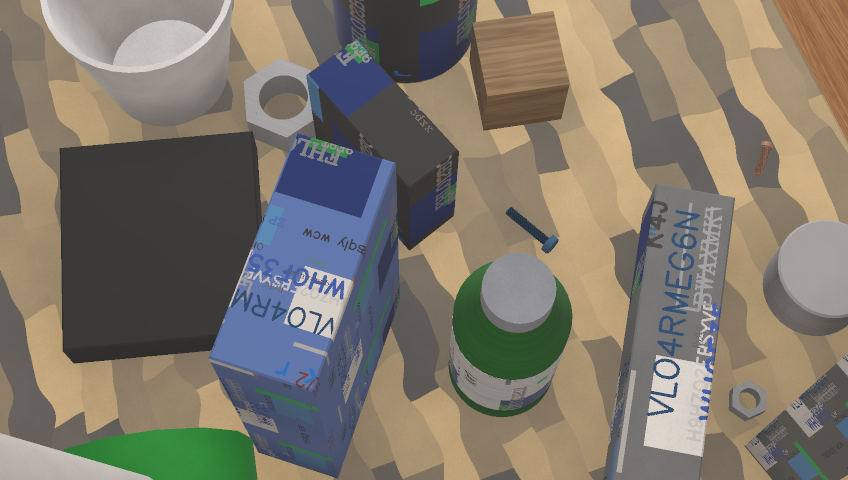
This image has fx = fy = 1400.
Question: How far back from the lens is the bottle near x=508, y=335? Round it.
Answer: 58 cm

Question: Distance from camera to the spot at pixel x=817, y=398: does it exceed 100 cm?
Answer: no

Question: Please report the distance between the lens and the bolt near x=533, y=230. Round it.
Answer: 70 cm

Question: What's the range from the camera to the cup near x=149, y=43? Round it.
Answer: 73 cm

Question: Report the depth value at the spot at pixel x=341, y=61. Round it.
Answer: 64 cm

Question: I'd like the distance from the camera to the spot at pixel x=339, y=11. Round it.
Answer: 69 cm

